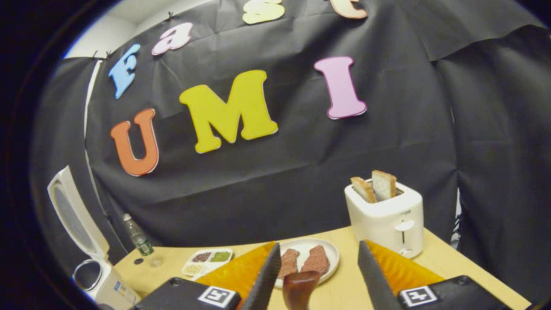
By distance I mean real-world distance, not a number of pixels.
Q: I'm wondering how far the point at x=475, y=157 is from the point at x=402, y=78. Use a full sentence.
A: A straight line from the point at x=402, y=78 to the point at x=475, y=157 would be 0.509 metres long.
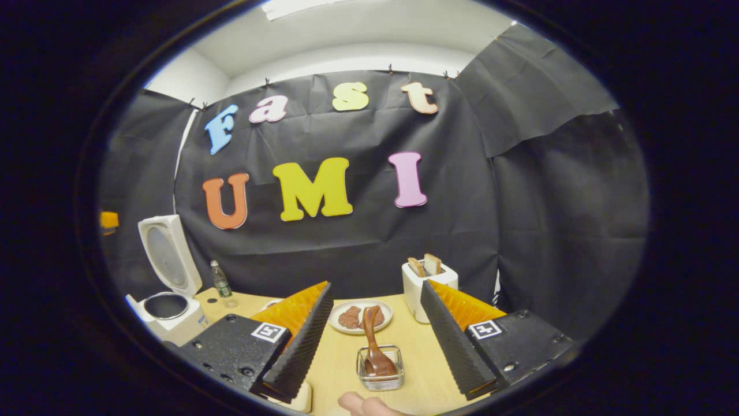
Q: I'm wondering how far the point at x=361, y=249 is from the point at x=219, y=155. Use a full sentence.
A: A straight line from the point at x=219, y=155 to the point at x=361, y=249 would be 0.973 metres long.
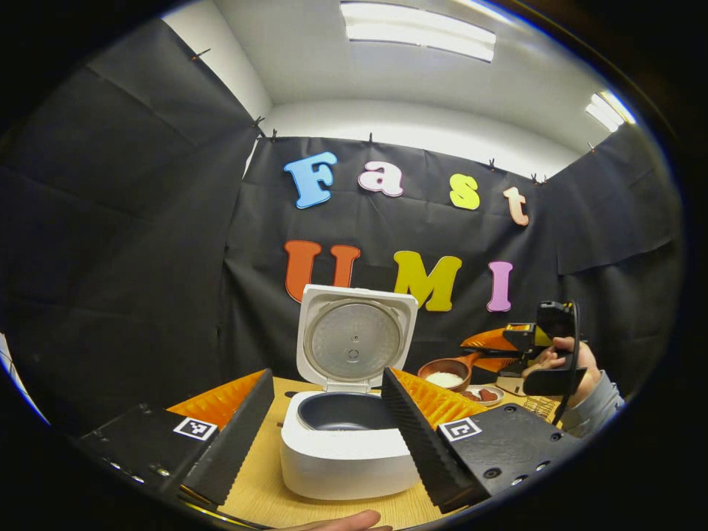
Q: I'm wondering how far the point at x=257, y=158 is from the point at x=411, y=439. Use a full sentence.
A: A straight line from the point at x=411, y=439 to the point at x=257, y=158 would be 1.306 metres long.
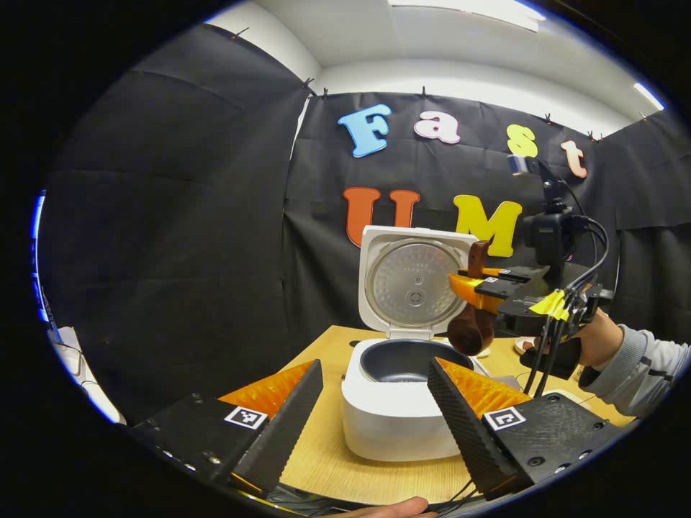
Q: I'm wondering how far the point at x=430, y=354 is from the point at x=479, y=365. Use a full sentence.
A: A straight line from the point at x=479, y=365 to the point at x=430, y=354 would be 0.123 metres long.
